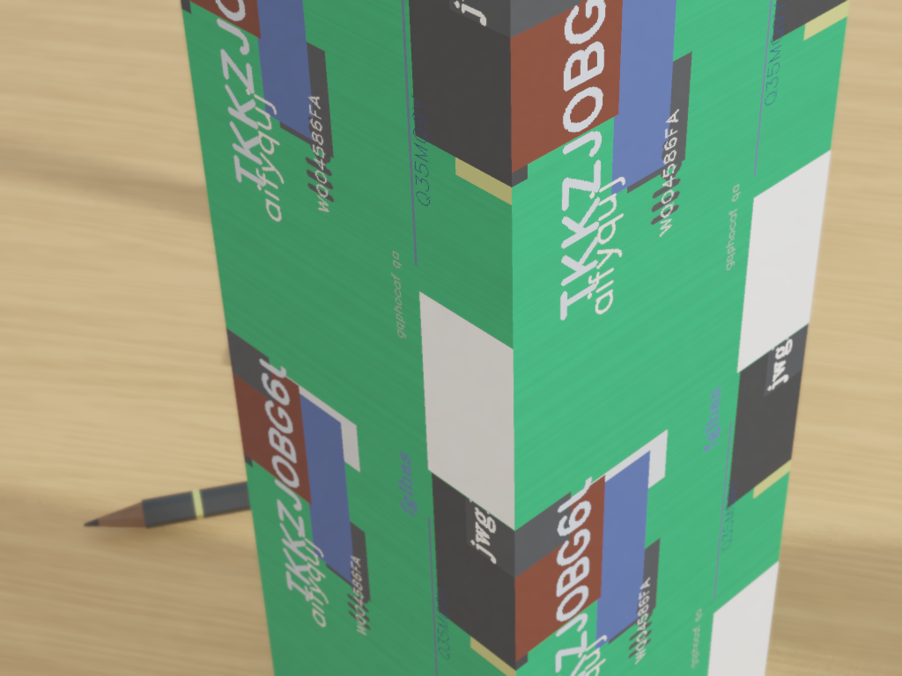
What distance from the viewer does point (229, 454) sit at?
1.540 feet

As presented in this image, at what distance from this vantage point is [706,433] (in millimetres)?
294

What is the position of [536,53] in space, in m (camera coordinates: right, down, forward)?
(0.011, -0.036, 0.216)

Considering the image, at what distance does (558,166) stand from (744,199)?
0.049 metres

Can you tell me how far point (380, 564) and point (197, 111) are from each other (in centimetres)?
8.6

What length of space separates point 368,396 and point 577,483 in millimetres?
37

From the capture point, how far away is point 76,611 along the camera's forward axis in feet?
1.395

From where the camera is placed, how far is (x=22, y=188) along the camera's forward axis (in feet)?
1.895

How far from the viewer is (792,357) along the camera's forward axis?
0.997 feet

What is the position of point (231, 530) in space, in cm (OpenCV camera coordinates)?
(-5.7, 5.0, 44.6)

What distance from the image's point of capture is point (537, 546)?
0.271m

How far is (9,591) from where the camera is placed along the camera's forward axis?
1.415ft

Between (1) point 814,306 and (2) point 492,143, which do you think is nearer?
(2) point 492,143

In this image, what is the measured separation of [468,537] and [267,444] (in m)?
0.055

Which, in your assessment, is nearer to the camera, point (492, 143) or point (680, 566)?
point (492, 143)

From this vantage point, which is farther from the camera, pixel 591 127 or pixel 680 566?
pixel 680 566

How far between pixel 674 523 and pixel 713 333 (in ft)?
0.128

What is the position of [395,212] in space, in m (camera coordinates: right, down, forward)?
(-0.008, -0.018, 0.248)

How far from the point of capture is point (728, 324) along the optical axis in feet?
0.926

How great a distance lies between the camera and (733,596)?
0.331 metres

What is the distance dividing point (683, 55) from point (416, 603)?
112 millimetres

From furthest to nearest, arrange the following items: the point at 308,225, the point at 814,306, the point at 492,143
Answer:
the point at 814,306 → the point at 308,225 → the point at 492,143

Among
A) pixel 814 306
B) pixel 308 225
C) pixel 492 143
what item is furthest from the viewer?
pixel 814 306
